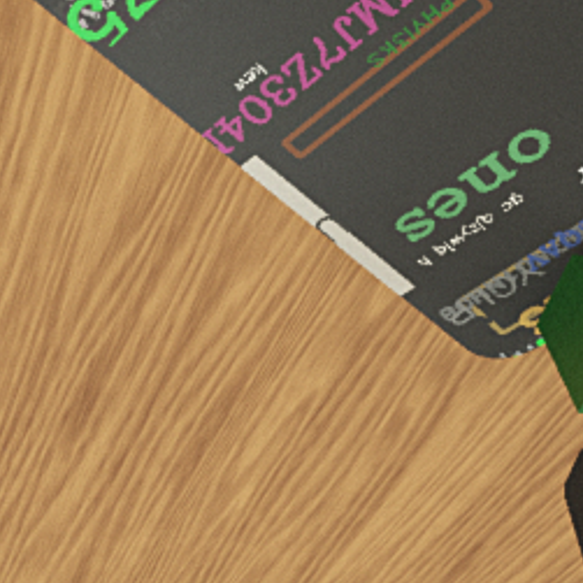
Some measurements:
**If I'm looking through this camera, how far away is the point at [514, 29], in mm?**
Close to 196 millimeters.

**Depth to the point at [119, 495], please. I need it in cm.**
Around 30.6 centimeters.

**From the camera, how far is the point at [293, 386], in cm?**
Estimated at 27.5 centimeters.

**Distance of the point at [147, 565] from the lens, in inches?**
It's 13.3 inches away.

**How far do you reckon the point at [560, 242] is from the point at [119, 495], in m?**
About 0.169 meters.

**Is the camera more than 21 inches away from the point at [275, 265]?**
no

